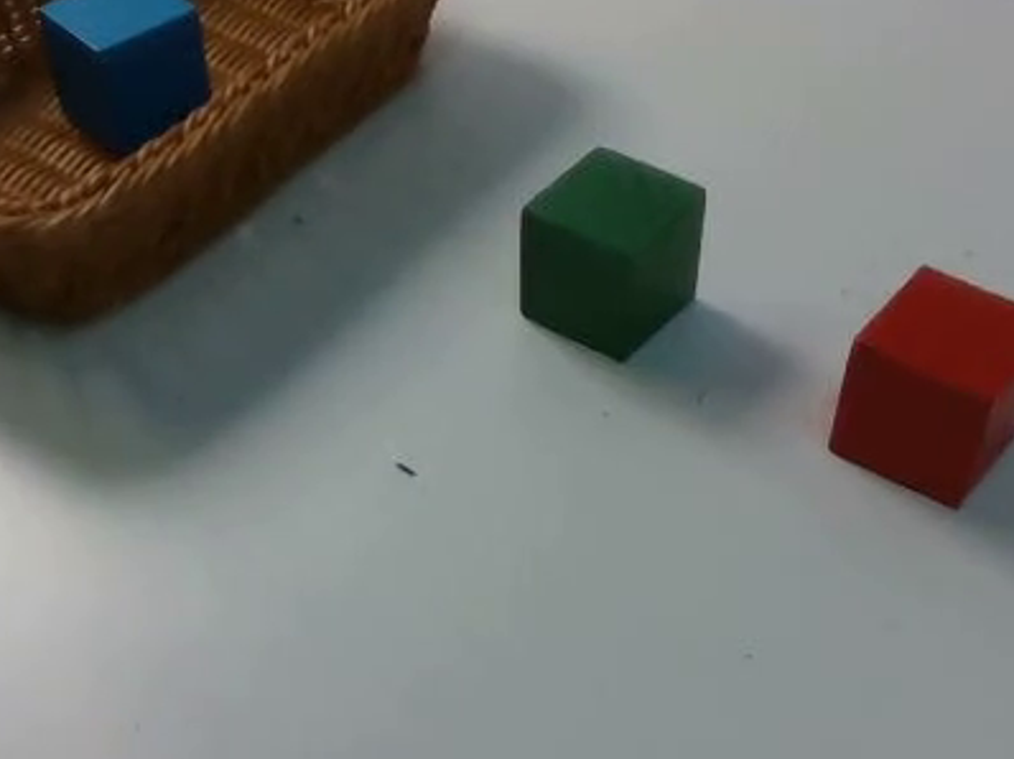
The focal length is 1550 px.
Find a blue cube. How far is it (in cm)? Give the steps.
Pixel: (126, 52)
Endpoints: (56, 92), (201, 29)
Span in the image = sqrt((201 - 56)^2 + (92 - 29)^2) = 158 px
True span: about 7.1 cm
Distance from the camera = focal length * true span / span in the image = 1550 * 7.1 / 158 = 69.7 cm
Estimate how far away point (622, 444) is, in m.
0.569
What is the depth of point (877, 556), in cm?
52.7
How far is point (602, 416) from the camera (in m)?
0.579
